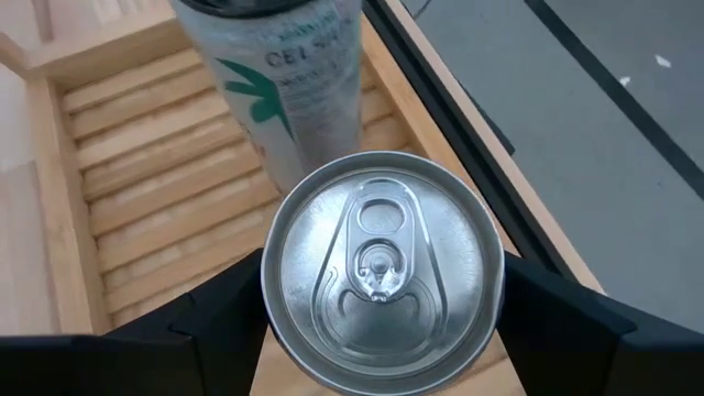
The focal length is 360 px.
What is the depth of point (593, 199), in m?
1.062
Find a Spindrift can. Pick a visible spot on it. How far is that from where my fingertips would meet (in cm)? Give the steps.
Where the fingertips would meet: pixel (383, 261), depth ≈ 10.9 cm
Spindrift can: pixel (382, 262), depth ≈ 8.2 cm
Forward = object depth - fingertip depth = 8.2 - 10.9 = -2.7 cm
Right of the fingertips ≈ -0.3 cm
Down from the fingertips ≈ -0.4 cm
Total distance = sqrt(forward^2 + right^2 + down^2) = sqrt((-2.7)^2 + (-0.3)^2 + (-0.4)^2) = 2.7 cm
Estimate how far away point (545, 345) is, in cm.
7.6
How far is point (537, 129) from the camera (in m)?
1.149
